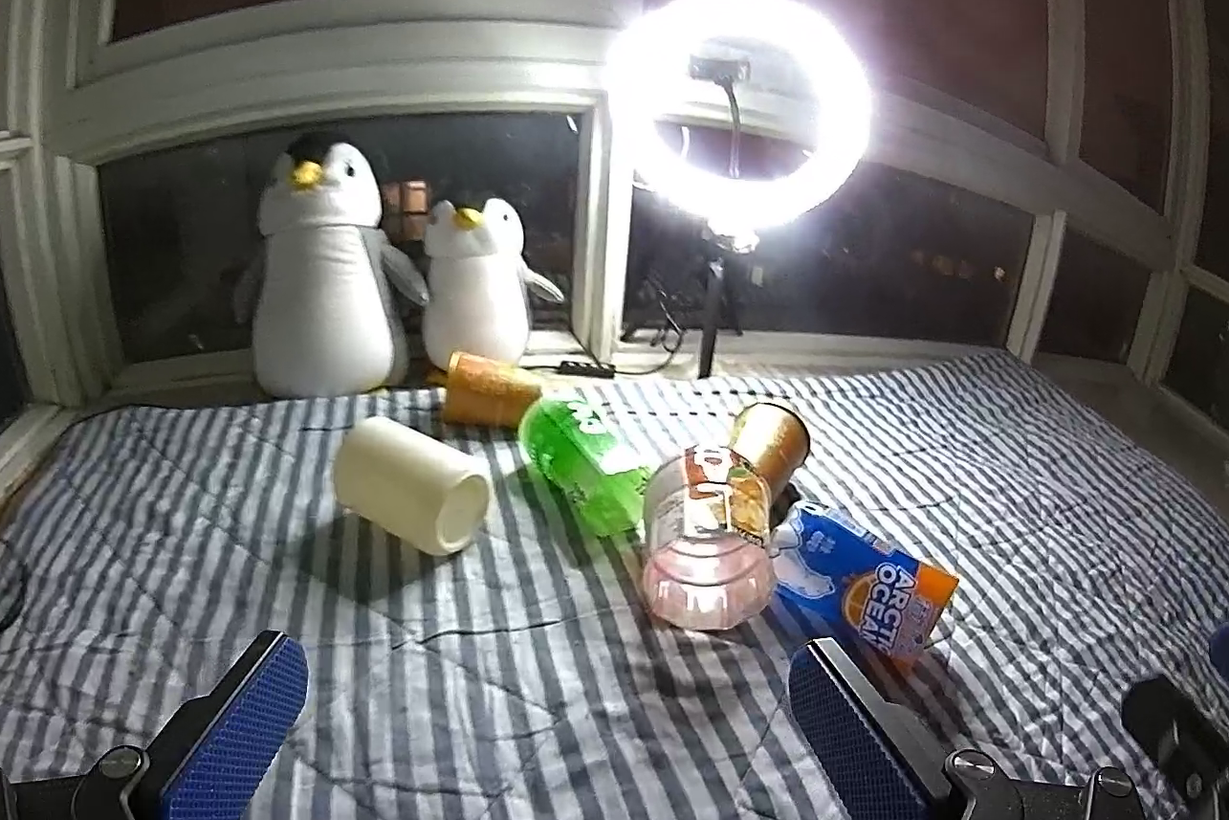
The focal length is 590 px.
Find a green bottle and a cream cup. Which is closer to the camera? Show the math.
Green bottle: at (586, 459), depth ≈ 42.6 cm
Cream cup: at (414, 490), depth ≈ 38.6 cm
Compare the depths: 38.6 < 42.6
Closer to the camera: cream cup
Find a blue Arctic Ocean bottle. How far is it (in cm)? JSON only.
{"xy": [868, 581], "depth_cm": 32.1}
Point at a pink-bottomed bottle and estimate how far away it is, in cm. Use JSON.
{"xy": [702, 545], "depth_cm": 32.2}
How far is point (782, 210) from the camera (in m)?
0.58
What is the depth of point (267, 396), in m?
0.62
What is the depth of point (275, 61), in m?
0.49
